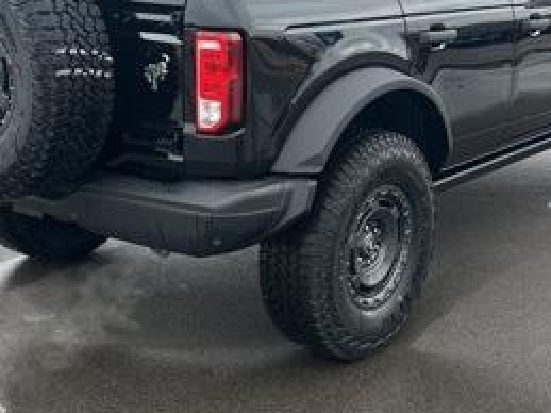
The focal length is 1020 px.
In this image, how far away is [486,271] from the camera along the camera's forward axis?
5.19 meters

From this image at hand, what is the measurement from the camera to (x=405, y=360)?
162 inches

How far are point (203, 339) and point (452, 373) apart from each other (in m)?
1.05

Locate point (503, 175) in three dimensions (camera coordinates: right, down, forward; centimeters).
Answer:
(163, -22, 728)

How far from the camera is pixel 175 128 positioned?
3.56 metres

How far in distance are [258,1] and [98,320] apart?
1.71m

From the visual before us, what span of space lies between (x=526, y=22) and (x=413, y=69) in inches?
44.3

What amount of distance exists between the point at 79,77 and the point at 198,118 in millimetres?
423

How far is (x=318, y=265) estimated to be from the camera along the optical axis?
12.3 ft

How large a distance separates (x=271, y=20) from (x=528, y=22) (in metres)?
2.03

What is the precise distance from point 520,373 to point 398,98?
1.20 metres

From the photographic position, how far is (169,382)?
3901 mm

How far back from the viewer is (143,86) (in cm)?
360

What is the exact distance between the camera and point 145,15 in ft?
11.6

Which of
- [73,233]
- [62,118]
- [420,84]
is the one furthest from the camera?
[73,233]

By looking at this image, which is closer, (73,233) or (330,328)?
(330,328)

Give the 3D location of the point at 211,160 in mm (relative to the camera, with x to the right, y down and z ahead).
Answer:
(-221, -159, 3512)

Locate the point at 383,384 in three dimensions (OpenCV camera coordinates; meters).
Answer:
(0.42, 0.68, 3.91)

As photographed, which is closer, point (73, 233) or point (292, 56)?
point (292, 56)

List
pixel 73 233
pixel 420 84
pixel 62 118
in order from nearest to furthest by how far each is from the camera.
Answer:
pixel 62 118
pixel 420 84
pixel 73 233

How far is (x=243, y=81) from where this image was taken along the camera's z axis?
11.3 feet

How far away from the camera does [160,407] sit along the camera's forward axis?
369 cm

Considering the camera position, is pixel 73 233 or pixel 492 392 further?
pixel 73 233
